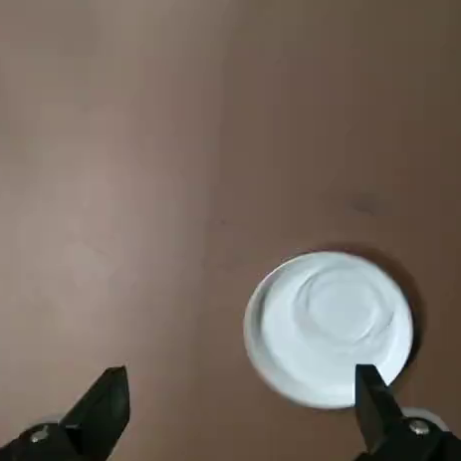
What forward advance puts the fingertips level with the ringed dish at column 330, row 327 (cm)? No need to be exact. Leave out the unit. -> 28
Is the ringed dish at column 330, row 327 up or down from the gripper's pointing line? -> down
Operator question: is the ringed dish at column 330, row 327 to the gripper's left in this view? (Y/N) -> N
